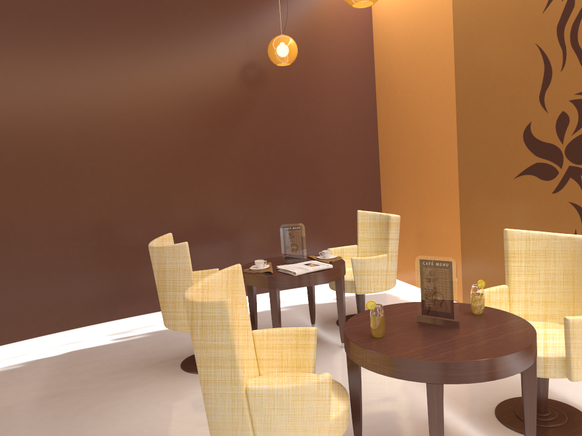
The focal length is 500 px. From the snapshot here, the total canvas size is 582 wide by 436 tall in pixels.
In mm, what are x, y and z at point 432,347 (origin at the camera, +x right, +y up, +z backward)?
(600, -549, -2142)

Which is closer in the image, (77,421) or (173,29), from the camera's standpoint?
(77,421)

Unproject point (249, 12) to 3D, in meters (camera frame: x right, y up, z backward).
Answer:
(-0.44, 2.20, -5.39)

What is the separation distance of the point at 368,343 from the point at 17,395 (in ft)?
8.99

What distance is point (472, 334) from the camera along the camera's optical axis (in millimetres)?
2266

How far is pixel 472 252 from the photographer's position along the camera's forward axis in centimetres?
451

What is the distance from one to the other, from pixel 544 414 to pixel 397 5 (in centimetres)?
419

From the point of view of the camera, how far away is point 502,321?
241 cm

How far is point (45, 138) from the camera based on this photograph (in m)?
4.57

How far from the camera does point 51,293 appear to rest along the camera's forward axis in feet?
15.3

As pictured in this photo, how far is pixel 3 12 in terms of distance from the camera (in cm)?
434

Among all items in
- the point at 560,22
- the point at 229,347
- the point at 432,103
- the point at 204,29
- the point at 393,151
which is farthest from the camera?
the point at 393,151

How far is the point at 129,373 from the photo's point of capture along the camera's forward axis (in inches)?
152

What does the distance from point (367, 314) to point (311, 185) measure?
127 inches

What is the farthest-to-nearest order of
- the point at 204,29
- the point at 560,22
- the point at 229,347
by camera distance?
1. the point at 204,29
2. the point at 560,22
3. the point at 229,347

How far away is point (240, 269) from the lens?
98.4 inches

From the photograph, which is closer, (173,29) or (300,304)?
(173,29)

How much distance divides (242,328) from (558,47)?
2.83 meters

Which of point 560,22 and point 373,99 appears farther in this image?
point 373,99

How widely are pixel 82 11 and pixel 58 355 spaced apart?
3132mm

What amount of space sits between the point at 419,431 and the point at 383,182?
3623mm

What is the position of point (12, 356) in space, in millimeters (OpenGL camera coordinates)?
(-2443, -1215, -4426)

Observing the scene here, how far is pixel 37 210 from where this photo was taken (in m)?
4.55
